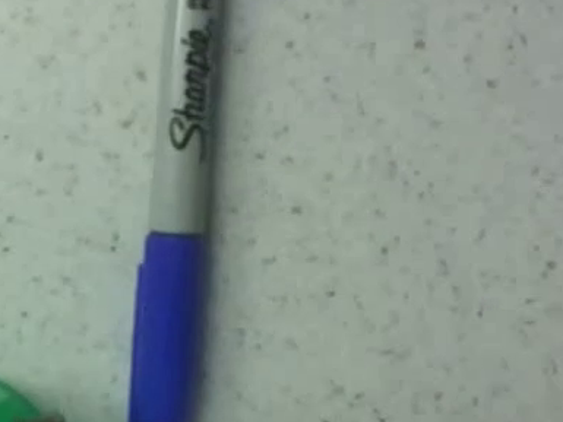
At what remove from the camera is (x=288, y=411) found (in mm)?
238

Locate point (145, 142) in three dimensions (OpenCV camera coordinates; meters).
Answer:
(-0.030, -0.015, 0.235)

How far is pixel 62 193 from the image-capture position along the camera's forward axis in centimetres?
23.4

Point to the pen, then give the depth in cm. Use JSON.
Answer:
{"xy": [189, 135], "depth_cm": 23.1}

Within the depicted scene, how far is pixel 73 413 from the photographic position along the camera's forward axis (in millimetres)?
236

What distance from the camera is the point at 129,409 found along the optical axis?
23.2 centimetres

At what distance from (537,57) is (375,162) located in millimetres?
39

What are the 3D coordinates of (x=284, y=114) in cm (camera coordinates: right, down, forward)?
(0.0, -2.0, 23.5)

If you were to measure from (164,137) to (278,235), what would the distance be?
3.3 centimetres

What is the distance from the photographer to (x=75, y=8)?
23.2 cm

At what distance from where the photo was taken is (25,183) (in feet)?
0.77

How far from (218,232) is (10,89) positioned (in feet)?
0.18

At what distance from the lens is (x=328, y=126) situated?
23.6 cm

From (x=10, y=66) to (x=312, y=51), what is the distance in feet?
0.21

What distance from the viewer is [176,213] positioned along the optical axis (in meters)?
0.23
